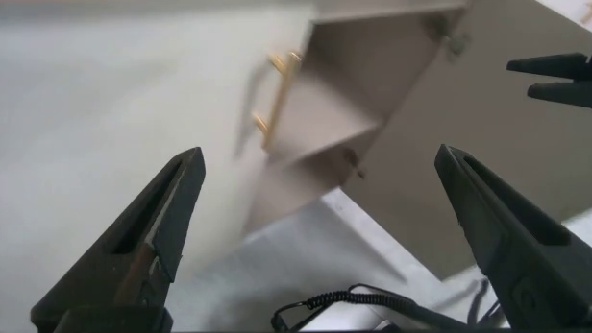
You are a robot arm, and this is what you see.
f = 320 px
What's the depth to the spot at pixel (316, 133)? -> about 653 mm
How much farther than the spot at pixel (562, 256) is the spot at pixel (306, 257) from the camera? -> about 837 mm
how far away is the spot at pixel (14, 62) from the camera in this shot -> about 158 mm
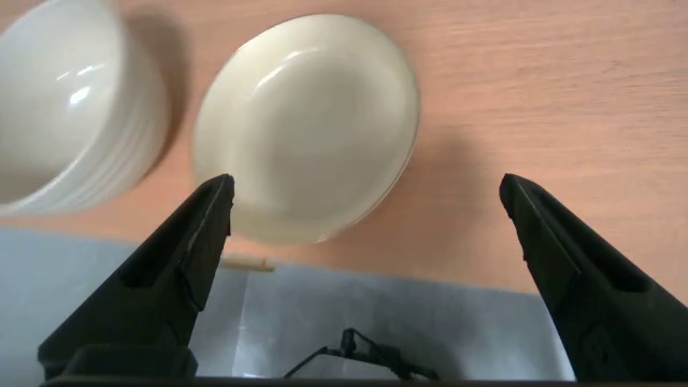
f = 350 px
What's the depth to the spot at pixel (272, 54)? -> about 246 mm
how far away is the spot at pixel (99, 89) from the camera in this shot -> about 266 mm
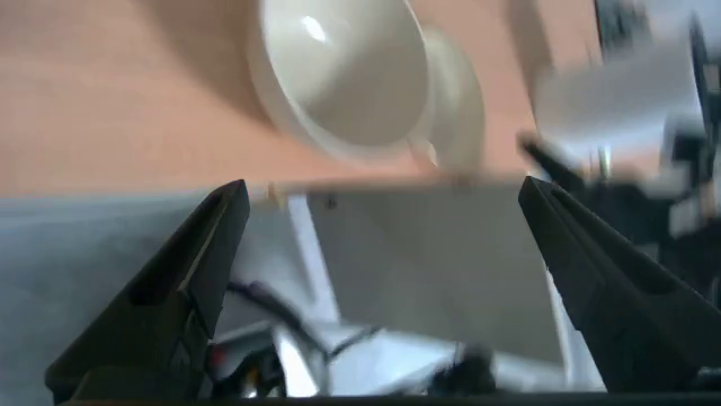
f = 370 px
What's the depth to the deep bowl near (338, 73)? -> about 299 mm
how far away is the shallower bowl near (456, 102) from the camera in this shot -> about 420 mm
